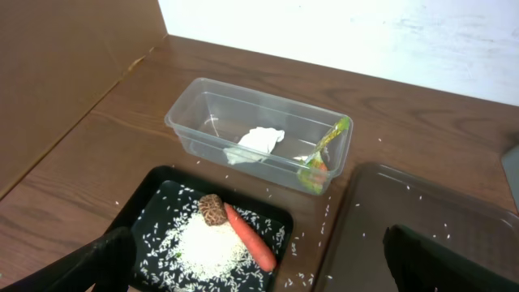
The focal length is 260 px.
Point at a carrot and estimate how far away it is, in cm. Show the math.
Pixel: (260, 251)
Edge pixels: (224, 204), (273, 269)
Apparent size = √((273 − 224)² + (269 − 204)²) = 81 px
True size ≈ 13.0 cm
Distance = focal length × true size ÷ apparent size = 260 × 13.0 ÷ 81 = 41.7 cm
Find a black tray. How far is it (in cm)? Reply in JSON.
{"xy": [144, 212], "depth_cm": 45.9}
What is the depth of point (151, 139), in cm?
56.5
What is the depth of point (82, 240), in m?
0.440
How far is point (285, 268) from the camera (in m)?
0.410
